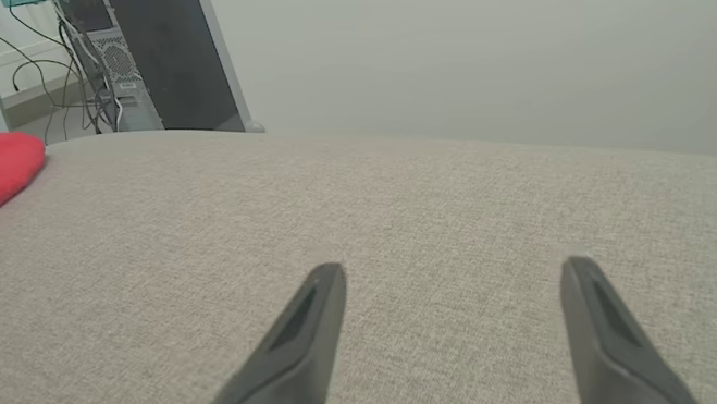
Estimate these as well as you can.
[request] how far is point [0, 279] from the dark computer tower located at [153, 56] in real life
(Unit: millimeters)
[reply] 1178 mm
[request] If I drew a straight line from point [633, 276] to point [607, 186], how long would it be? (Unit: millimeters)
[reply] 90 mm
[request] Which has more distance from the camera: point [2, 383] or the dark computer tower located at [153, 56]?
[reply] the dark computer tower located at [153, 56]
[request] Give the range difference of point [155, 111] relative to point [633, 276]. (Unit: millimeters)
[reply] 1223 mm
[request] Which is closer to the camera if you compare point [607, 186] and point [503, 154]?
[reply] point [607, 186]
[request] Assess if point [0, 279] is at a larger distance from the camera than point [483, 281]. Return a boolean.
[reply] true
